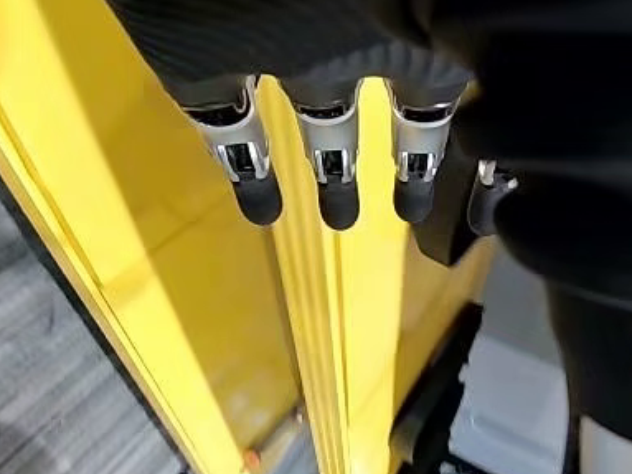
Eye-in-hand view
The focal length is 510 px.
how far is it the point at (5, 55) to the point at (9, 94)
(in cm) Measured in 3D, the distance from the point at (5, 55) to the point at (9, 94) is 3.5cm.
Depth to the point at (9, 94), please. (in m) The distance from the camera to the point at (9, 94) is 0.557m.
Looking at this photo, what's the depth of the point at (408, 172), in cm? Seen from the camera, the point at (408, 172) lies at a depth of 16.5cm.
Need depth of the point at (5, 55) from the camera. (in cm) From the lens, the point at (5, 55) is about 54.5cm away.
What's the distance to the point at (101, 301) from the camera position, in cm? The distance between the lens and the point at (101, 301) is 71.7cm.
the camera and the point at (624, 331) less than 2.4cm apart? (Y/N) N
